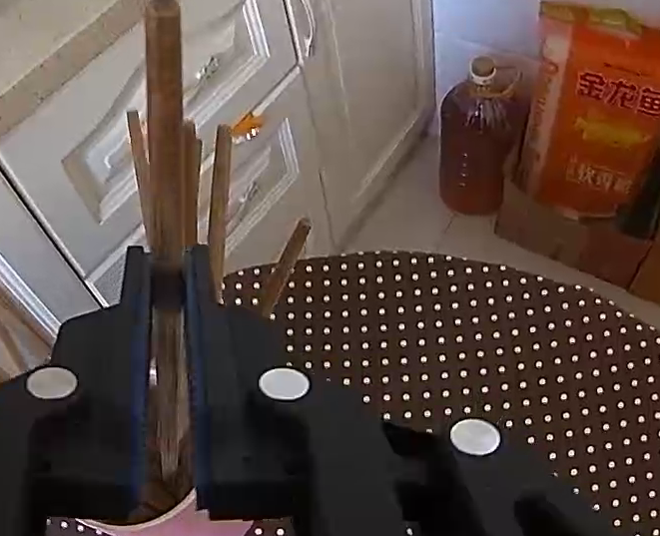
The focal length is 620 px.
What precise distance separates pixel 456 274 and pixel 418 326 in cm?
4.2

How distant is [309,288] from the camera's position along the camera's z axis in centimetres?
40.3

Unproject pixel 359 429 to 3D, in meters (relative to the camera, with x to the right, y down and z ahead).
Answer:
(0.005, 0.021, 0.078)

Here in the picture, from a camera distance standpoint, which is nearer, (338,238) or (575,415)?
(575,415)

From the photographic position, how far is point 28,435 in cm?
6.7

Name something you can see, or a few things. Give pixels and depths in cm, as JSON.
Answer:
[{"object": "pink cup", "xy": [174, 534], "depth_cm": 25.2}, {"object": "dotted table", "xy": [513, 394], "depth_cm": 34.6}]

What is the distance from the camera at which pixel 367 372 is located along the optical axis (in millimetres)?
365

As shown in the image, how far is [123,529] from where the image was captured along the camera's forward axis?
22.7 centimetres

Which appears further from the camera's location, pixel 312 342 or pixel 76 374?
pixel 312 342

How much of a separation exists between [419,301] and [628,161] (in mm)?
776

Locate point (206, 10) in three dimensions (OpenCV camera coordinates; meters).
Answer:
(-0.122, -0.263, 0.585)

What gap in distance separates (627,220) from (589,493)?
2.835 feet

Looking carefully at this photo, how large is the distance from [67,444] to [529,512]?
0.06m

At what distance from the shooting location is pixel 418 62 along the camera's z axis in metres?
1.12

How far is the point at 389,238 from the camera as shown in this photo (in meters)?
1.23

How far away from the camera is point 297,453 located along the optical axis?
77 millimetres

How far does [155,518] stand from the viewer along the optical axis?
0.751ft
